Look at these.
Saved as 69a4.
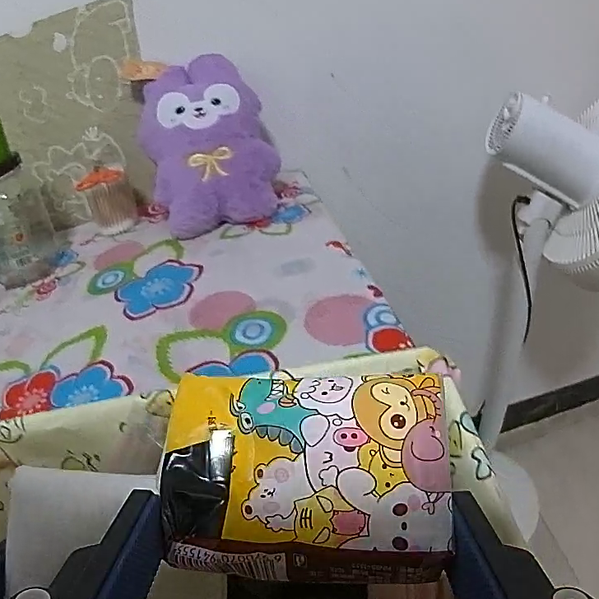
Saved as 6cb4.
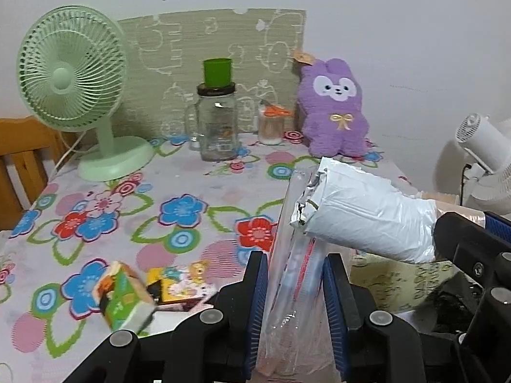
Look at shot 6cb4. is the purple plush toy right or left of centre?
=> Right.
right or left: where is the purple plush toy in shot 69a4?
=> Left.
